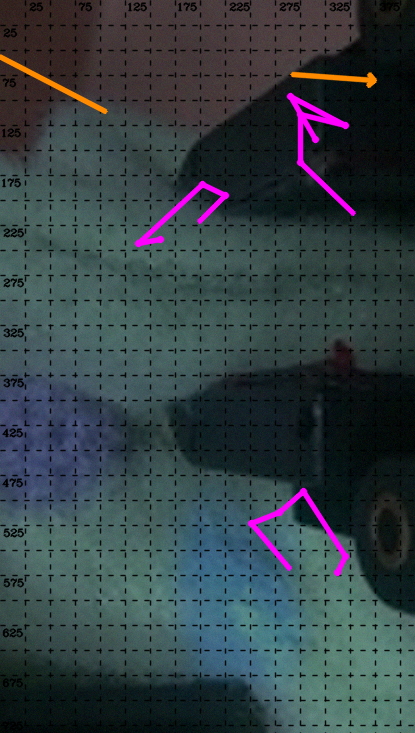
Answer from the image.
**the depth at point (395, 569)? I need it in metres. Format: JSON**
{"estimate_m": 0.069}

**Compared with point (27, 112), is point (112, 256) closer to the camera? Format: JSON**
{"estimate": true}

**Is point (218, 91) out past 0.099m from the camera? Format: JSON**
{"estimate": true}

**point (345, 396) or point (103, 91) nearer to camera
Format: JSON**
{"estimate": "point (345, 396)"}

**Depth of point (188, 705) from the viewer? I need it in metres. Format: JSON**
{"estimate_m": 0.089}

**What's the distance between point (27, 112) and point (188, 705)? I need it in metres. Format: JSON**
{"estimate_m": 0.120}

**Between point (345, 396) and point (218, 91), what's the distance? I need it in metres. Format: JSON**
{"estimate_m": 0.124}

